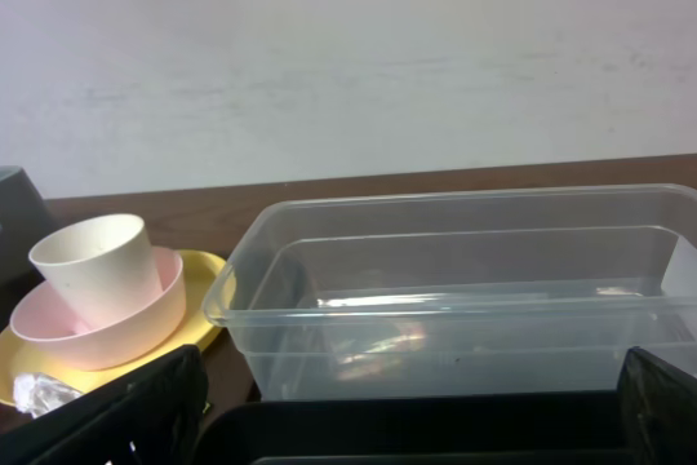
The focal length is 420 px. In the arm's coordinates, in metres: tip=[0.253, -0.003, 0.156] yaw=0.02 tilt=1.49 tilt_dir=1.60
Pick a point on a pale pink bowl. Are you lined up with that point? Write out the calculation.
Pale pink bowl: at (44, 322)
Going straight down, the gripper lands: below the picture
Error right in the picture ≈ -0.291 m
Error up in the picture ≈ 0.173 m
Picture right, in the arm's axes = (cos(yaw), sin(yaw)) = (cos(0.02), sin(0.02)) = (1.000, 0.020)
Picture up, in the arm's axes = (-sin(yaw), cos(yaw)) = (-0.020, 1.000)
Move = error right · picture right + error up · picture up = -0.291 · (1.000, 0.020) + 0.173 · (-0.020, 1.000) = (-0.294, 0.167) m
New position = tip + move = (0.253, -0.003) + (-0.294, 0.167) = (-0.041, 0.164) m
Length of the move = √((-0.294)² + 0.167²) = 0.338 m
Lined up (within 0.02 m)? 0.338 ≥ 0.02, so no
